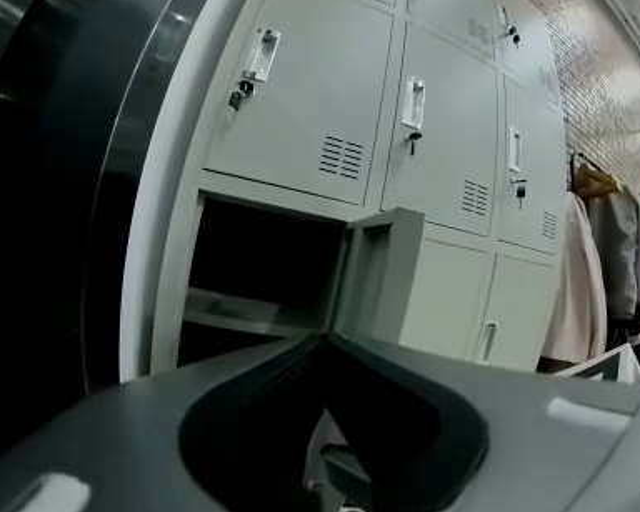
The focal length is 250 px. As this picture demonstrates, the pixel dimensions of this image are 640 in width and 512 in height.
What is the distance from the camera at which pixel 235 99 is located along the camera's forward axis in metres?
0.31

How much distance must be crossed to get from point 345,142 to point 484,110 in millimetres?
343

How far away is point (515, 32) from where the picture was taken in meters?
0.41

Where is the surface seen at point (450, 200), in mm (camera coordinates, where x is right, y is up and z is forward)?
(246, 98, 432)

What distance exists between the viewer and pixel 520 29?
0.44 metres

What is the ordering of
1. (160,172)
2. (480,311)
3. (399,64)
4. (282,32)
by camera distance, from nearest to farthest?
(160,172) < (282,32) < (399,64) < (480,311)

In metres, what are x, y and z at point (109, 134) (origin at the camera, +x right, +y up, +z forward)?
(-0.188, 0.101, 0.166)

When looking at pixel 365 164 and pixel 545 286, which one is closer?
pixel 365 164

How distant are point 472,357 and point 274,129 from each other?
59.3cm

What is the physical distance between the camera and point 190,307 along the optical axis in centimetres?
36.9

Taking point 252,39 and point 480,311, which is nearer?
point 252,39

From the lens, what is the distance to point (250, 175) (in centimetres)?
35.7

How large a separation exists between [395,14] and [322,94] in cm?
27.6

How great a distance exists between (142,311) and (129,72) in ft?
1.03

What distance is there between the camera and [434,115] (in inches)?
16.02

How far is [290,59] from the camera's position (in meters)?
0.34

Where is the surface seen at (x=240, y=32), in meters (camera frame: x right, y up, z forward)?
(-0.138, 0.377, 0.318)

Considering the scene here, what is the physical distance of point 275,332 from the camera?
38.8 centimetres

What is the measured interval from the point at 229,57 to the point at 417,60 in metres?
0.36

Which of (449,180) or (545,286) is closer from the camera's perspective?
(449,180)

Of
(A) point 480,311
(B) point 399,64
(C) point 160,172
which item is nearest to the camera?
(C) point 160,172

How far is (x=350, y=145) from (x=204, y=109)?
24.3cm

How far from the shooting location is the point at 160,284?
34.8 cm
